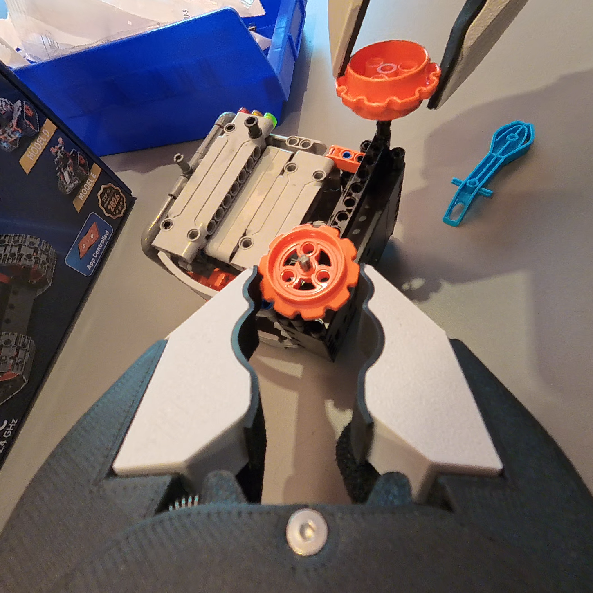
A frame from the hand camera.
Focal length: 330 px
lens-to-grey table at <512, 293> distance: 19.4 centimeters.
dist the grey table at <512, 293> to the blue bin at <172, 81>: 31.4 centimeters.
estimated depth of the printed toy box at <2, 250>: 23.7 centimeters.
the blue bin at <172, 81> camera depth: 29.1 centimeters.
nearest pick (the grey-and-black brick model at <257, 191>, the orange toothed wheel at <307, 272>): The orange toothed wheel.
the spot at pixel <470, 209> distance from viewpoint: 22.7 centimeters.
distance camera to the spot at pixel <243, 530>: 4.9 centimeters.
